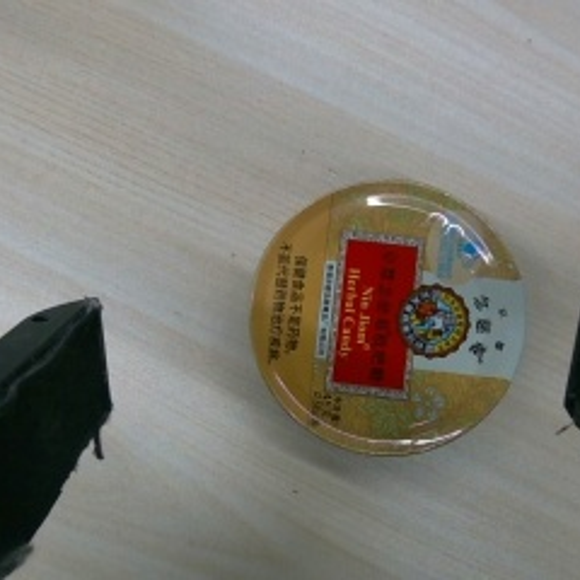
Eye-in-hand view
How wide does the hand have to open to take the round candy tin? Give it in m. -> 0.065
